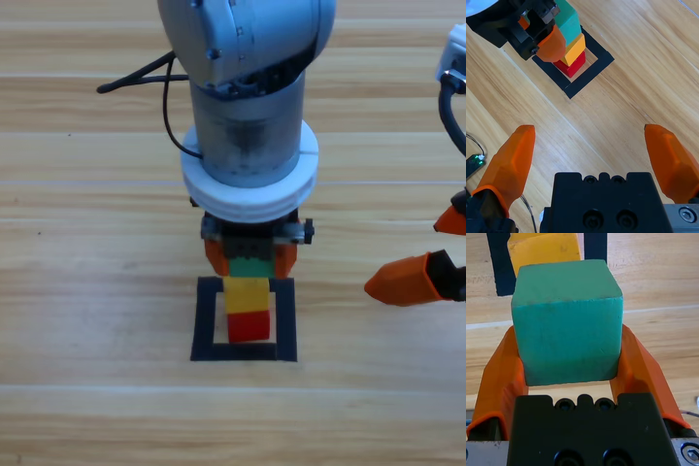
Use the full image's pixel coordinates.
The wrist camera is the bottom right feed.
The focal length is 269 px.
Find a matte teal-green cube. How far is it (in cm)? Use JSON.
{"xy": [568, 323], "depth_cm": 10.0}
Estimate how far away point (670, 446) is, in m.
0.065
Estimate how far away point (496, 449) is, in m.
0.075
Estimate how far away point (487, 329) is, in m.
0.268
